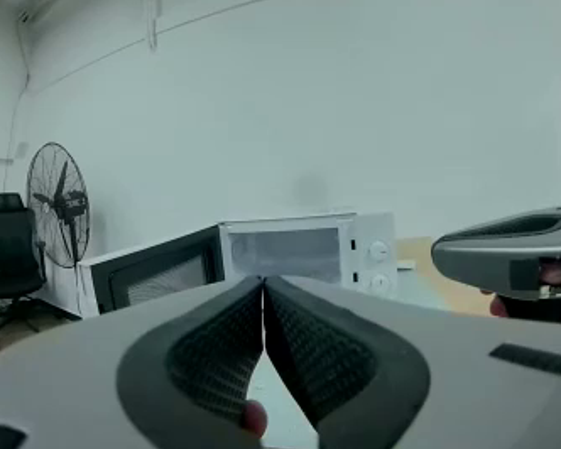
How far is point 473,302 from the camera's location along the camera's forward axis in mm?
561

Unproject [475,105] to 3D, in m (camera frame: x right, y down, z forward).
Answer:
(0.971, -0.514, 0.998)

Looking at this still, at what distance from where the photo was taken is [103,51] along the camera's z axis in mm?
1314

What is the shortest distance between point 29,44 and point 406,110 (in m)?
3.35

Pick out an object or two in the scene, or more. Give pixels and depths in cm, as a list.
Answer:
- microwave (306, 245): 88.4 cm

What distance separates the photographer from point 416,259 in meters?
0.92

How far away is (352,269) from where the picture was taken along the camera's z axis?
60.3 centimetres

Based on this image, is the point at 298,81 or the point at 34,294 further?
the point at 34,294

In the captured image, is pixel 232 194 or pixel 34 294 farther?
pixel 34 294

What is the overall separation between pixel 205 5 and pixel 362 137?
1.25 meters

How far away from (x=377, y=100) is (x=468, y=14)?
0.74 m

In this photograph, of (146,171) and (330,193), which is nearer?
(330,193)

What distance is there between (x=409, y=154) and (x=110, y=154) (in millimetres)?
1787

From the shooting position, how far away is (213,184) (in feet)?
4.37

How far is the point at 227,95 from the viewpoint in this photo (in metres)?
1.22

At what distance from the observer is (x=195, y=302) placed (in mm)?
93

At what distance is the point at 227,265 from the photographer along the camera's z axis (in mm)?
662

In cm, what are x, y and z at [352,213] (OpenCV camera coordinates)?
(16.2, -2.1, 57.7)
